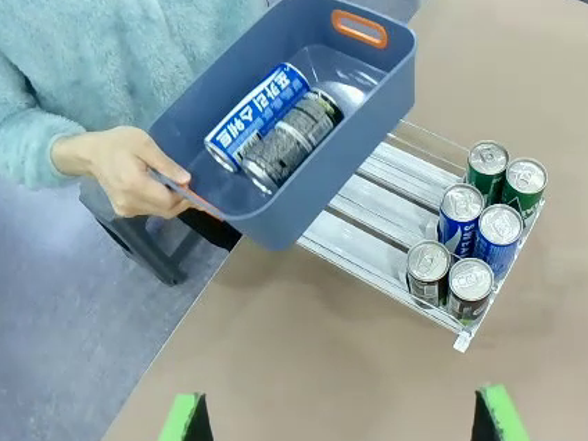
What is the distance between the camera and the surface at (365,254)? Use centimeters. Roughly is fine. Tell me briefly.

Approximately 71 centimetres.

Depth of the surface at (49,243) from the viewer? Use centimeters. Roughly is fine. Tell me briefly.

Around 208 centimetres.

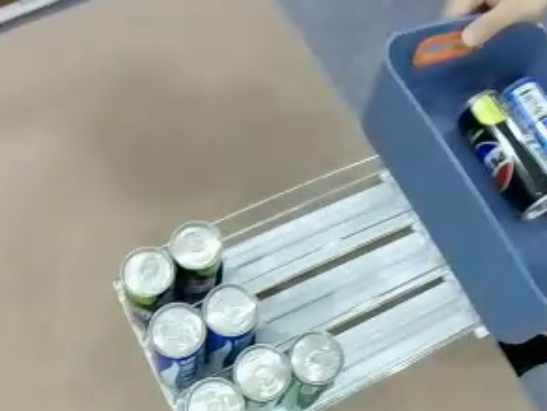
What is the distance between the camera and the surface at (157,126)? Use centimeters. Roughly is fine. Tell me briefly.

Approximately 86 centimetres.

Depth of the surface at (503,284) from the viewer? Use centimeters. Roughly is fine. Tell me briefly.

Around 51 centimetres.

